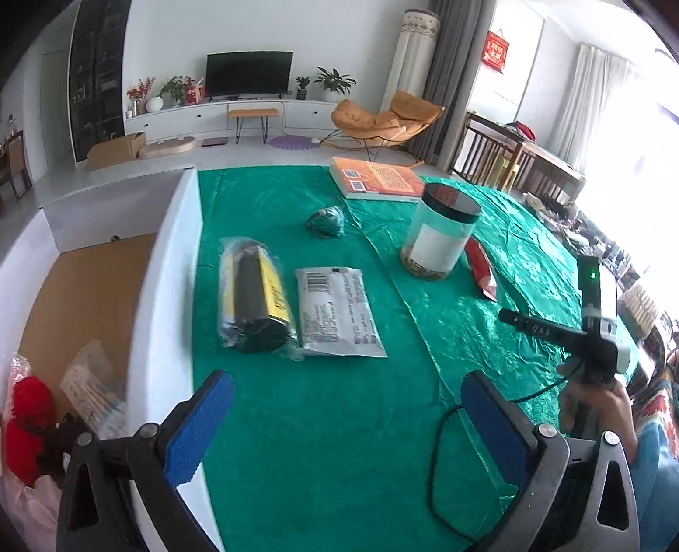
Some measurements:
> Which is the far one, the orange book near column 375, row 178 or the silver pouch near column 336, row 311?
The orange book
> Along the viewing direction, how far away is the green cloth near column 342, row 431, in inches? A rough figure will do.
Approximately 8 in
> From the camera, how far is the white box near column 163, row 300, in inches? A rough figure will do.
Approximately 7 in
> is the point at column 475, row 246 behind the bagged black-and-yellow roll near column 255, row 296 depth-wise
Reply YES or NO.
YES
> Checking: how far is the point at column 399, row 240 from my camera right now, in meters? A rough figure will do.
Approximately 0.43 m
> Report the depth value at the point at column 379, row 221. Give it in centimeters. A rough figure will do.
Approximately 46 cm
